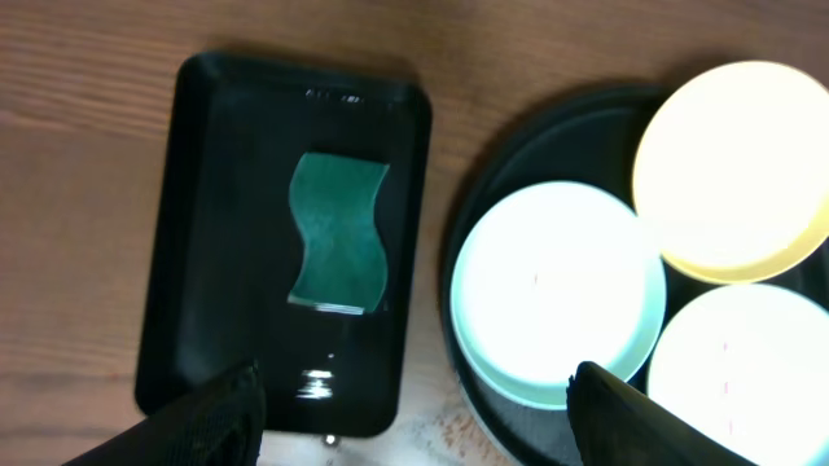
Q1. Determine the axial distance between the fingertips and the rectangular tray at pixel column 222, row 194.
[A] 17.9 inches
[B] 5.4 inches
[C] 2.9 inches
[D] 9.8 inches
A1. D

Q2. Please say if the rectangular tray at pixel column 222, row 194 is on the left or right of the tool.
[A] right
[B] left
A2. B

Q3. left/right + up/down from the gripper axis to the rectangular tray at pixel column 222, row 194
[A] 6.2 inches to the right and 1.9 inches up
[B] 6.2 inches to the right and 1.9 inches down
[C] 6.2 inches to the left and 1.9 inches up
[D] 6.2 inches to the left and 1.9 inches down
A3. D

